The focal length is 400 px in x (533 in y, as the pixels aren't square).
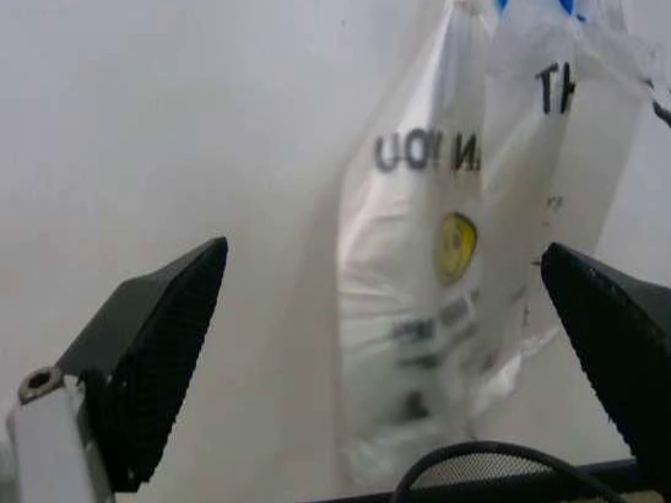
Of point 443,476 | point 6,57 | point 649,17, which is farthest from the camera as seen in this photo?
point 443,476

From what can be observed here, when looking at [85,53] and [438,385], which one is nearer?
[85,53]

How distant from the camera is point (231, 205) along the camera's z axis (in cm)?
47.5

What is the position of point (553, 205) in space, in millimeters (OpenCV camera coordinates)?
(294, -46, 521)

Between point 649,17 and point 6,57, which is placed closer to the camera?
point 6,57

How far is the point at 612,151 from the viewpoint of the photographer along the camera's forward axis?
525 mm

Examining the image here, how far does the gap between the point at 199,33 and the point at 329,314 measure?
0.29m

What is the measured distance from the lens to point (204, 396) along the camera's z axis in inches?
20.78

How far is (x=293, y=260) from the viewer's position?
1.644 feet

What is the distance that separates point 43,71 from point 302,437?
44.5 centimetres

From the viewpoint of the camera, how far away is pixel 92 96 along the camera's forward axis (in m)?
0.43

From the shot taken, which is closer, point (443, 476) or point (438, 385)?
point (438, 385)

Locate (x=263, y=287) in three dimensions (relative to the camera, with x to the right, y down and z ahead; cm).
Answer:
(-9.0, 3.4, 50.4)

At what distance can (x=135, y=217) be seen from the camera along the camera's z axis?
0.47 metres

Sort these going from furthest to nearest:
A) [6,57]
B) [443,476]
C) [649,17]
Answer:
[443,476], [649,17], [6,57]

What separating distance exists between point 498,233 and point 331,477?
35.3 centimetres

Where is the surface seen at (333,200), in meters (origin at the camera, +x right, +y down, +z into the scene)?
(-0.002, -0.046, 0.488)

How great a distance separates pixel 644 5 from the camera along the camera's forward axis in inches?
19.14

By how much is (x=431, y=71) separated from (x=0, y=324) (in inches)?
21.28

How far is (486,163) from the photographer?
0.48 m

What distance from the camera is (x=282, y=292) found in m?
0.51

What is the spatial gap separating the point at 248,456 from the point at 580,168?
1.784 ft

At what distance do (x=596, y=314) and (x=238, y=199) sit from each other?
42.4 cm
